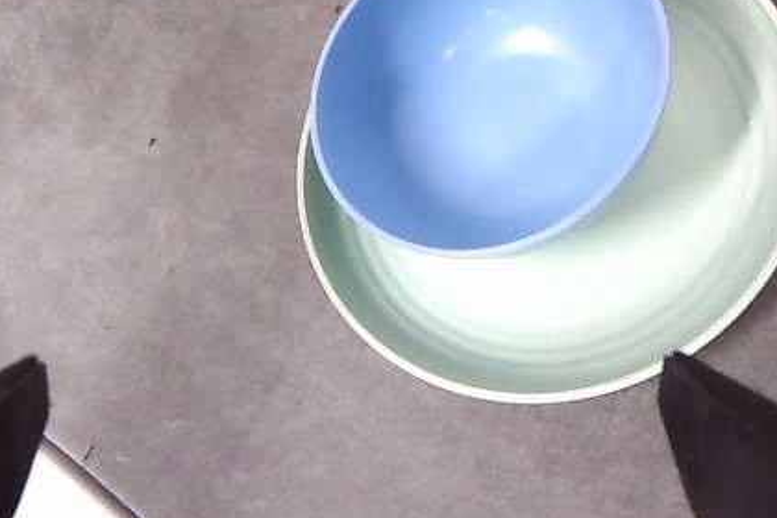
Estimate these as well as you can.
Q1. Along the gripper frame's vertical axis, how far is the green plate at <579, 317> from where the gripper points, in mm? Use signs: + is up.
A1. -91

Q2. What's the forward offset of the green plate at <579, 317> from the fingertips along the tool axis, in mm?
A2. 172

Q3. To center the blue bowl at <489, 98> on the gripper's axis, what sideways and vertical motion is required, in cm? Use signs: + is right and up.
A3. [+5.8, -2.5]

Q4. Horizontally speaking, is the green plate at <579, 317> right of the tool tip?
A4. yes

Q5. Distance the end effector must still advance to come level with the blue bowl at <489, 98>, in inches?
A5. 9.6

